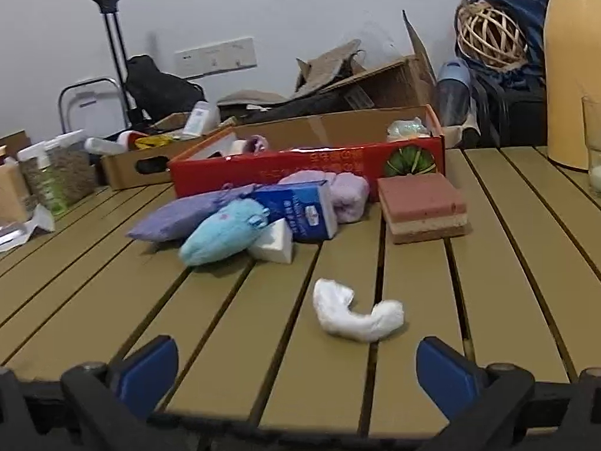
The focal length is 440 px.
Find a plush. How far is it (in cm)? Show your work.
Position in the image: (221, 235)
Edge pixels: (183, 262), (265, 207)
Size in the image = √((265 − 183)² + (262 − 207)²) = 99 px
Real size ≈ 8.9 cm
Distance from the camera = focal length × real size ÷ size in the image = 440 × 8.9 ÷ 99 = 39.6 cm
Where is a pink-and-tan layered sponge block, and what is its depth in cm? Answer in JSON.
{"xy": [421, 206], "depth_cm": 37.5}
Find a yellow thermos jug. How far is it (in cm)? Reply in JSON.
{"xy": [590, 49], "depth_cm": 40.7}
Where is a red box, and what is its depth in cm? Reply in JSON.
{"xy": [298, 167], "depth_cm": 48.3}
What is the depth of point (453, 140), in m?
0.676
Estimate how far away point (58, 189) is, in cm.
69.9
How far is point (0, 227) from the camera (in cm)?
67.7
